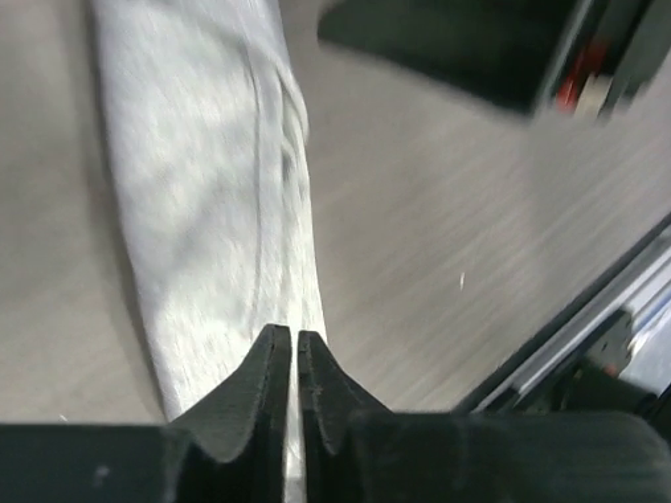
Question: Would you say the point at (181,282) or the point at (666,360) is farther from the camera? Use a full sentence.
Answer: Measured from the camera, the farther of the point at (181,282) and the point at (666,360) is the point at (666,360).

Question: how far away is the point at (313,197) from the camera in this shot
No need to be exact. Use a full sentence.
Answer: The distance between the lens and the point at (313,197) is 27 centimetres.

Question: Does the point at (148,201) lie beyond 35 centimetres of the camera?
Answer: No

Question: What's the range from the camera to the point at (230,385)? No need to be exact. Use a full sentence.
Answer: The point at (230,385) appears at a camera distance of 9 centimetres.

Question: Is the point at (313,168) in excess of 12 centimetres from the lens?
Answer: Yes

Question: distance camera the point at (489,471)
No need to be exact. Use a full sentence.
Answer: Looking through the camera, the point at (489,471) is about 3 centimetres away.

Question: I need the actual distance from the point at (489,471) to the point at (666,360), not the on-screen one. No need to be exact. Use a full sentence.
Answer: The actual distance between the point at (489,471) and the point at (666,360) is close to 70 centimetres.

